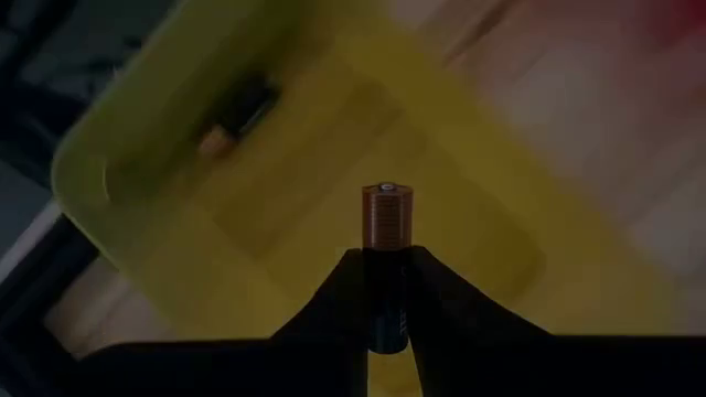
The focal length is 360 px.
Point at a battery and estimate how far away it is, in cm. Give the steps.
Location: (386, 222)
Edge pixels: (387, 182), (387, 249)
Size in the image = 249 - 182 = 67 px
Physical size: about 2.0 cm
Distance = focal length * physical size / size in the image = 360 * 2.0 / 67 = 10.7 cm
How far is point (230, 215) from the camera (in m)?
0.19
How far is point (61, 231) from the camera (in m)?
0.19
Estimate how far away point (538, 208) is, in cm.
17.0
